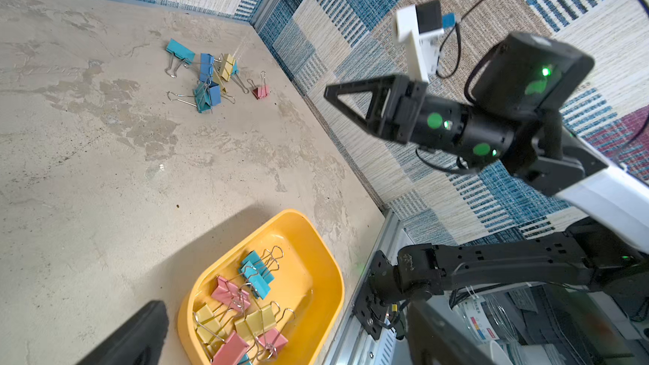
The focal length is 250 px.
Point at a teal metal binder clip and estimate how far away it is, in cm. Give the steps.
Pixel: (177, 50)
Endpoints: (166, 73), (183, 46)
Span in the image = sqrt((183 - 166)^2 + (73 - 46)^2) = 32 px
Actual span ≈ 6.5 cm
Distance from the camera = focal length * actual span / span in the image = 250 * 6.5 / 32 = 50.8 cm
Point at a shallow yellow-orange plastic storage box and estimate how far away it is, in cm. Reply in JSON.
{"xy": [307, 285], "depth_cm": 43.8}
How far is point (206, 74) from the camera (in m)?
0.50
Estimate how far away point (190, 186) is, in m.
0.39
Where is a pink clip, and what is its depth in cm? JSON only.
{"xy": [224, 293], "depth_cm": 32.3}
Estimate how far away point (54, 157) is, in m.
0.29
